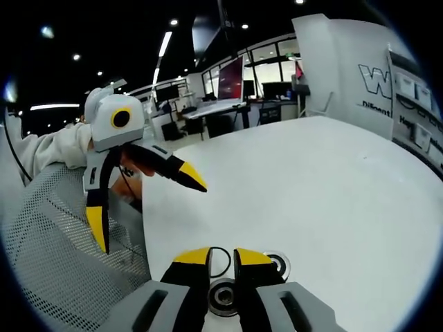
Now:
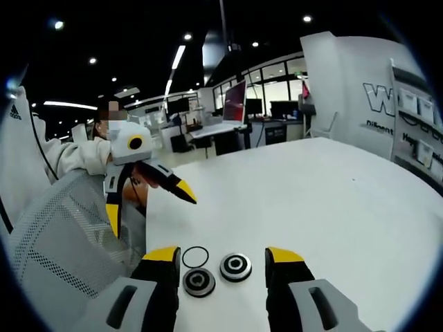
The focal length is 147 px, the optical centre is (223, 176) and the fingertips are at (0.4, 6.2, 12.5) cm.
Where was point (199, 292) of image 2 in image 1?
[229, 312]
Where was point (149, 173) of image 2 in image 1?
[142, 159]
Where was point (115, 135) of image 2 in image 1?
[95, 111]
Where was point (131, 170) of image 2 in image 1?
[119, 157]
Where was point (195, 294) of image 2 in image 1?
[223, 315]
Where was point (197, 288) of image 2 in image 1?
[226, 307]
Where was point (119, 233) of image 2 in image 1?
[108, 241]
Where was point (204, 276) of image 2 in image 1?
[233, 290]
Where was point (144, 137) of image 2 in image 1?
[132, 110]
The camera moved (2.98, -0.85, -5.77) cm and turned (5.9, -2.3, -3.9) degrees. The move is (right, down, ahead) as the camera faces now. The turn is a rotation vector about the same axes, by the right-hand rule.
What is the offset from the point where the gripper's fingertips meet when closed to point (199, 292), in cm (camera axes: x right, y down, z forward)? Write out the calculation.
Match in image 1: (229, 312)
Lens distortion: too large to triangulate
Depth by eye ≈ 13.5 cm
Right of the camera ≈ -2.9 cm
Down from the camera ≈ 14.0 cm
From the fingertips = (right, down, depth) − fingertips = (-2.9, 14.0, 13.5) − (0.4, 6.2, 12.5) = (-3.3, 7.8, 1.0) cm
Between the fingers? no
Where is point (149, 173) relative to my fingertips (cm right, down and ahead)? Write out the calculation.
Match in image 1: (142, 159)
Lens distortion: too large to triangulate
Depth by eye ≈ 25.2 cm
Right of the camera ≈ -13.9 cm
Down from the camera ≈ -0.6 cm
From the fingertips = (right, down, depth) − fingertips = (-13.9, -0.6, 25.2) − (0.4, 6.2, 12.5) = (-14.3, -6.8, 12.7) cm
Between the fingers? no
